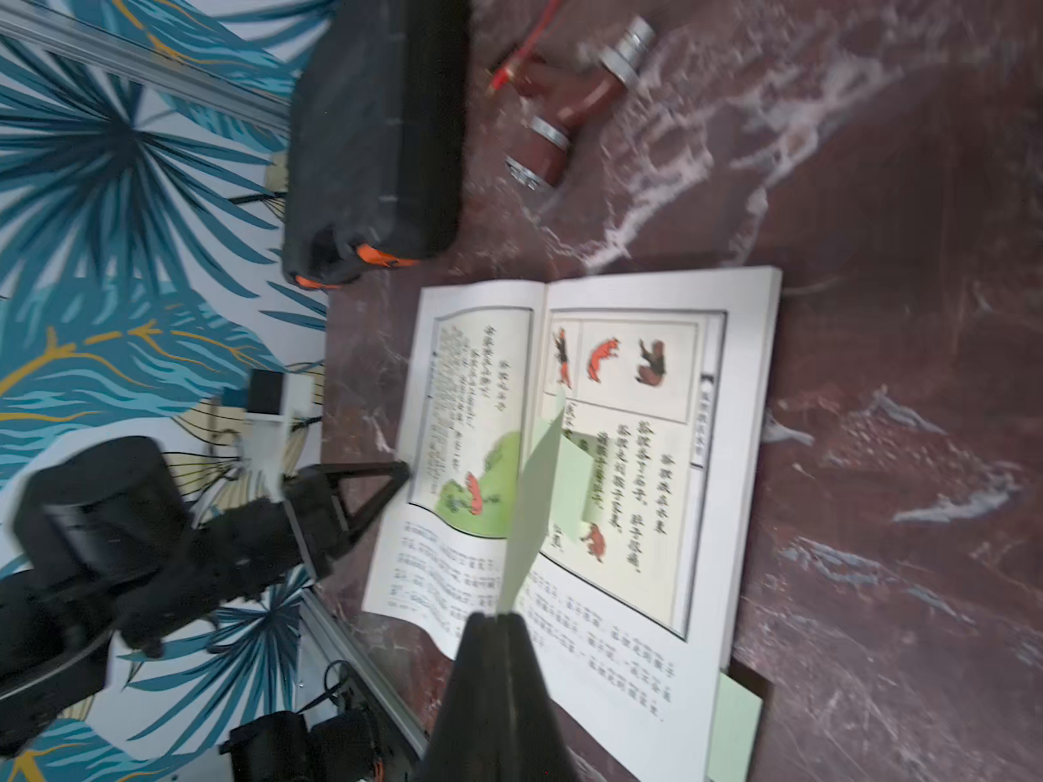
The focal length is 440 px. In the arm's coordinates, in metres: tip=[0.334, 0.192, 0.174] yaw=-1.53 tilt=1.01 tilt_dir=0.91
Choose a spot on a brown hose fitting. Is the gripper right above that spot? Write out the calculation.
Brown hose fitting: at (575, 96)
Going straight down, the gripper lands at: (780, 531)
Offset right in the image: about -0.091 m
Offset up in the image: about 0.243 m
Image right, in the arm's axes = (cos(yaw), sin(yaw)) = (cos(-1.53), sin(-1.53)) = (0.041, -0.999)
Image up, in the arm's axes = (-sin(yaw), cos(yaw)) = (0.999, 0.041)
Move = offset right * image right + offset up * image up = -0.091 * (0.041, -0.999) + 0.243 * (0.999, 0.041) = (0.239, 0.101) m
Target = tip + move = (0.334, 0.192) + (0.239, 0.101) = (0.573, 0.293) m
Length of the move = sqrt(0.239^2 + 0.101^2) = 0.259 m
Lined up (within 0.02 m)? 0.259 >= 0.02, so no
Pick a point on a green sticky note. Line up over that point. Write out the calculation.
Green sticky note: at (735, 715)
Going straight down, the gripper lands at: (780, 531)
Offset right in the image: about -0.025 m
Offset up in the image: about -0.085 m
Image right, in the arm's axes = (cos(yaw), sin(yaw)) = (cos(-1.53), sin(-1.53)) = (0.041, -0.999)
Image up, in the arm's axes = (-sin(yaw), cos(yaw)) = (0.999, 0.041)
Move = offset right * image right + offset up * image up = -0.025 * (0.041, -0.999) + (-0.085) * (0.999, 0.041) = (-0.086, 0.021) m
Target = tip + move = (0.334, 0.192) + (-0.086, 0.021) = (0.248, 0.213) m
Length of the move = sqrt((-0.086)^2 + 0.021^2) = 0.089 m
Lined up already (within 0.02 m)? 0.089 >= 0.02, so no
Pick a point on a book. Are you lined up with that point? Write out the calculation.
Book: at (648, 348)
Going straight down, the gripper lands at: (780, 531)
Offset right in the image: about -0.061 m
Offset up in the image: about 0.089 m
Image right, in the arm's axes = (cos(yaw), sin(yaw)) = (cos(-1.53), sin(-1.53)) = (0.041, -0.999)
Image up, in the arm's axes = (-sin(yaw), cos(yaw)) = (0.999, 0.041)
Move = offset right * image right + offset up * image up = -0.061 * (0.041, -0.999) + 0.089 * (0.999, 0.041) = (0.086, 0.065) m
Target = tip + move = (0.334, 0.192) + (0.086, 0.065) = (0.420, 0.257) m
Length of the move = sqrt(0.086^2 + 0.065^2) = 0.108 m
Lined up (within 0.02 m)? 0.108 >= 0.02, so no
